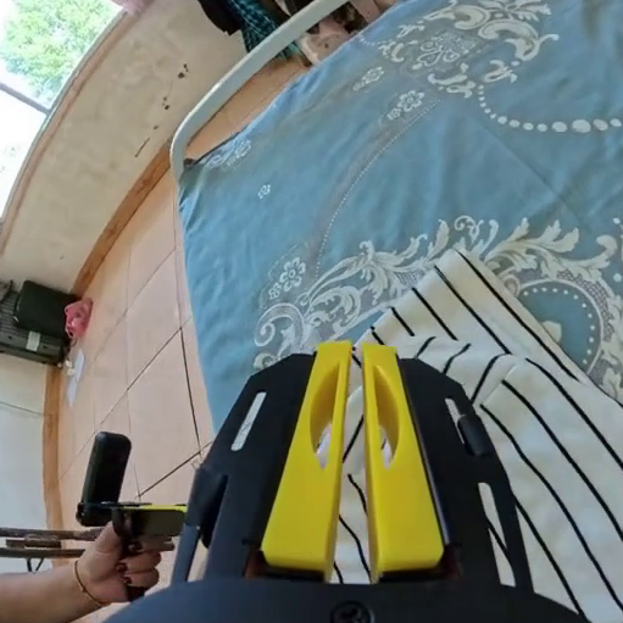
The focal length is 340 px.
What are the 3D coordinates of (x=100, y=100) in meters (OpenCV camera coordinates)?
(-1.631, -1.630, 2.087)

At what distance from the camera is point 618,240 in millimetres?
195

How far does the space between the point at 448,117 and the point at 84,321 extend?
11.064 ft

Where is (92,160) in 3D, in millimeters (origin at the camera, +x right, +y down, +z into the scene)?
(-1842, -1289, 2416)

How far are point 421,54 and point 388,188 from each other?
258 millimetres

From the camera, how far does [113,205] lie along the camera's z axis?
9.219 ft

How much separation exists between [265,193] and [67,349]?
3.637 m

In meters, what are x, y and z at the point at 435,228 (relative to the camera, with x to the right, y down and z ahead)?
(0.115, -0.080, 0.303)

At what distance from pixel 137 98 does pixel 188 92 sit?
397 mm

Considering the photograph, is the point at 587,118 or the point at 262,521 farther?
the point at 587,118

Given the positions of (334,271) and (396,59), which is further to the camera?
(396,59)

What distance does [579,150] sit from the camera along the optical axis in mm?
234

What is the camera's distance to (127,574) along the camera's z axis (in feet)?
0.824

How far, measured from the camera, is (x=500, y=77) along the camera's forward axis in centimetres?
31.3

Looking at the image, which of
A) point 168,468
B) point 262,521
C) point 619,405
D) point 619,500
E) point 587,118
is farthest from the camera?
point 168,468

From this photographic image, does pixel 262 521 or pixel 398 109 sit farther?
pixel 398 109

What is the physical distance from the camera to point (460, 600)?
0.038 meters

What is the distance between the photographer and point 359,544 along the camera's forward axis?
0.755ft

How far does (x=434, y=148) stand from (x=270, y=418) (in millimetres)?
354

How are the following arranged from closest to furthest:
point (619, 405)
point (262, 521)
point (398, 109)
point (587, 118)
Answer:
1. point (262, 521)
2. point (619, 405)
3. point (587, 118)
4. point (398, 109)

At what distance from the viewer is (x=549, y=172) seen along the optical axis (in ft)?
0.816

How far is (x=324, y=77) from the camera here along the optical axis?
0.521m

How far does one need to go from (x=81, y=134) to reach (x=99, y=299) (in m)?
1.421
